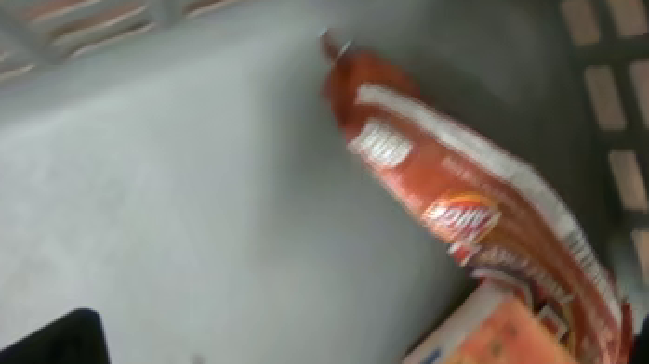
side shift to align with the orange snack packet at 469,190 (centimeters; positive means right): 4
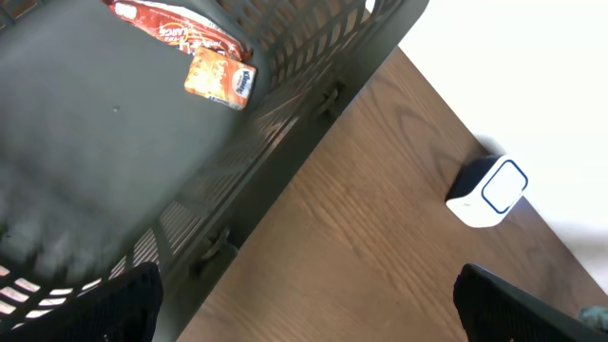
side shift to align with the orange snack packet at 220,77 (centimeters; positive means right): -10
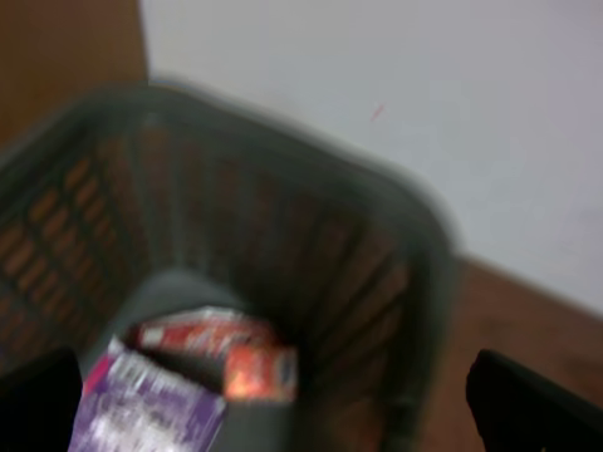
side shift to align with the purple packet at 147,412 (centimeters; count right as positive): -11
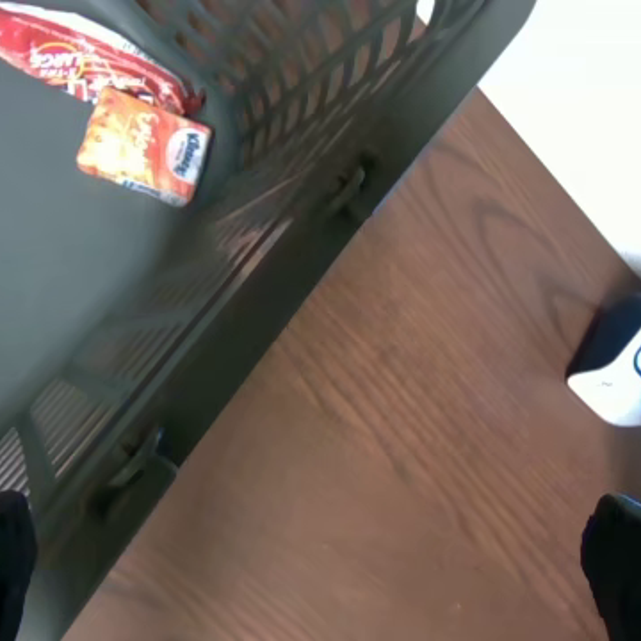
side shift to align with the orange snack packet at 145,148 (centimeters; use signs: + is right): -10
